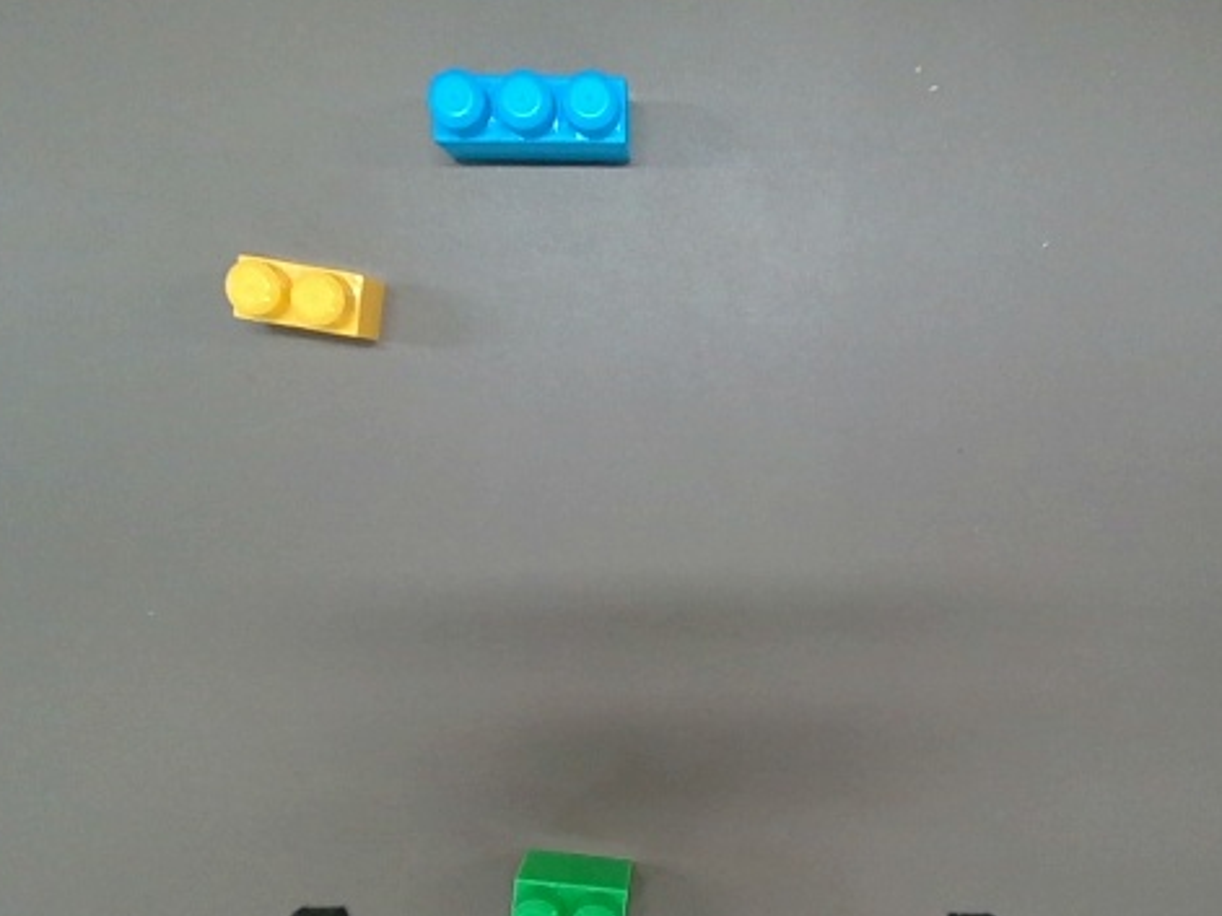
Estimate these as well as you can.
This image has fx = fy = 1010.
<question>Does a 8 centimetres opening suffice to grasp the yellow block across its width?
[A] Yes [B] No</question>
<answer>[A]</answer>
<question>What's the length of the vector from the yellow block at (307, 302) to the green brick at (574, 896)?
[A] 22.5 centimetres [B] 9.7 centimetres [C] 34.3 centimetres [D] 14.8 centimetres</question>
<answer>[C]</answer>
